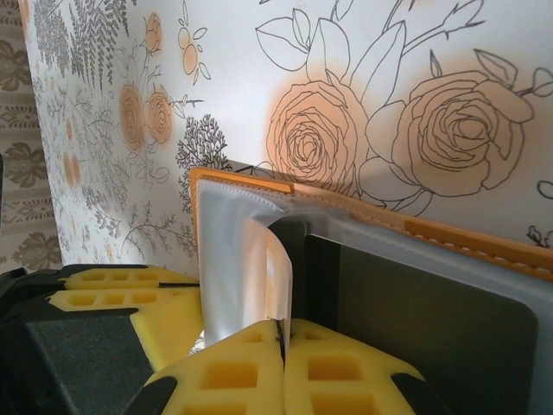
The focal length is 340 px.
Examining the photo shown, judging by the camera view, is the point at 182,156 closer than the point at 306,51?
No

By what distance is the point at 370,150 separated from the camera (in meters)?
0.087

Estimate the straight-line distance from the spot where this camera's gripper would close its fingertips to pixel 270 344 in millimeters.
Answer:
19

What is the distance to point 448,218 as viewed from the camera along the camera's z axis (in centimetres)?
7.5

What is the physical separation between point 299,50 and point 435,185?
55 mm

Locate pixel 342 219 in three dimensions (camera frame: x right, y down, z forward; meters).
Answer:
(0.017, 0.003, 0.091)

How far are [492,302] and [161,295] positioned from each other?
12.3 cm

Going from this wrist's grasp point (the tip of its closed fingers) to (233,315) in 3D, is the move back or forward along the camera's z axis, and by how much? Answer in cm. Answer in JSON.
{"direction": "forward", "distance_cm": 4.6}

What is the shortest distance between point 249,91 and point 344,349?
88 millimetres

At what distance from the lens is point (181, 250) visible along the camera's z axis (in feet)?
0.598

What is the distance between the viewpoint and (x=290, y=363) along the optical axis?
67 millimetres

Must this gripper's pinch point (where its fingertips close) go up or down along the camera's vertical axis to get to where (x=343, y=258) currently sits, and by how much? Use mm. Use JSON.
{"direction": "up", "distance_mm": 22}

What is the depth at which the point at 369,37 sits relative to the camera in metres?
0.081

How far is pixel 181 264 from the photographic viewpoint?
18.5 cm

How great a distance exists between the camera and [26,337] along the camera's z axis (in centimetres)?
11.8

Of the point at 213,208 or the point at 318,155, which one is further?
the point at 213,208

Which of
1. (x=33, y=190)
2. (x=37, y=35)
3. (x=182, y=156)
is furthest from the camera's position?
(x=33, y=190)

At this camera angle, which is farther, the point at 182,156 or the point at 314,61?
the point at 182,156

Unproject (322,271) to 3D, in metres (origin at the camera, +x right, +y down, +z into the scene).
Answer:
(0.012, 0.018, 0.097)

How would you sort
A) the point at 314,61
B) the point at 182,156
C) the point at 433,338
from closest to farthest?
the point at 433,338, the point at 314,61, the point at 182,156

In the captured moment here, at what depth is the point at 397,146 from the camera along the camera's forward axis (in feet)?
0.265

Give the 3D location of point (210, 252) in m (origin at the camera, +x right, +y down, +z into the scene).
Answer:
(-0.029, 0.019, 0.143)

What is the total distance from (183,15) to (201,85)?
0.103 ft

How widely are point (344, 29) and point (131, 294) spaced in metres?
0.128

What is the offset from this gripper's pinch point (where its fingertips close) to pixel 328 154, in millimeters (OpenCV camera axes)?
(13, -51, 3)

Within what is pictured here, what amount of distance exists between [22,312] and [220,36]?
0.420ft

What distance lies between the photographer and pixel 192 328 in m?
0.148
